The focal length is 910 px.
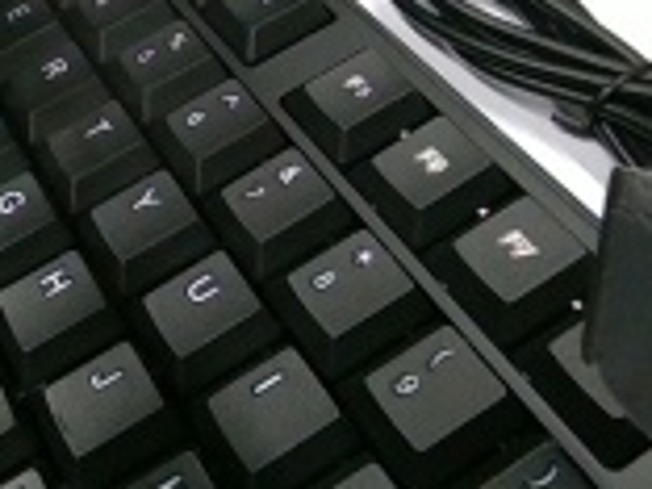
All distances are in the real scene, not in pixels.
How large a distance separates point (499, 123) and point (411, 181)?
0.134ft

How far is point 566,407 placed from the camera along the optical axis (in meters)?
0.124

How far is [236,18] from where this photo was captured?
0.535 ft

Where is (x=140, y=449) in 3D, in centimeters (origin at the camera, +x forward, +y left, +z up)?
(12.3, 2.5, -2.7)

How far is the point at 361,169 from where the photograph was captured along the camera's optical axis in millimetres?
145

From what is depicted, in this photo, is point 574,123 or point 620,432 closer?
point 620,432

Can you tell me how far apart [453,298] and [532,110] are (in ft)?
0.179

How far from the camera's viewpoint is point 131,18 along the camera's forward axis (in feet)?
0.546

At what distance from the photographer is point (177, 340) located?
5.14 inches

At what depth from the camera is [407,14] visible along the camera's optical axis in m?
0.181

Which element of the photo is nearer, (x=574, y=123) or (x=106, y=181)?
(x=106, y=181)

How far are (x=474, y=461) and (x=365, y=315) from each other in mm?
23

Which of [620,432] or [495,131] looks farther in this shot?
[495,131]

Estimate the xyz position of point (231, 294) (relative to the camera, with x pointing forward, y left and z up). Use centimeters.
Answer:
(13.4, 1.4, -0.7)

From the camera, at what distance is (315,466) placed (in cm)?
12.2

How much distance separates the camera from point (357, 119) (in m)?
0.148

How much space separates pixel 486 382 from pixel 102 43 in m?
0.093
